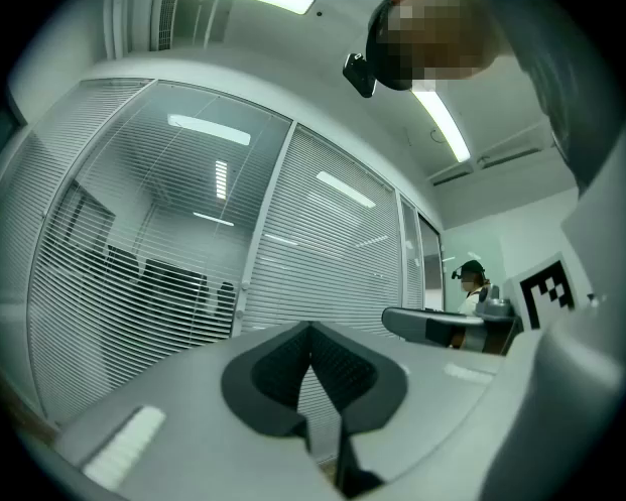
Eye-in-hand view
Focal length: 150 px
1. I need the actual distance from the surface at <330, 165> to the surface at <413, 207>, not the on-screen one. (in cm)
108.4
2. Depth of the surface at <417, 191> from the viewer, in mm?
1653
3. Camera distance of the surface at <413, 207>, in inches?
55.5
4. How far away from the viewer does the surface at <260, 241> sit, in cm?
60.0
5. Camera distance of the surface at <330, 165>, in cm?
91.0
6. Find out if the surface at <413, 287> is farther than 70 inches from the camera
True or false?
false
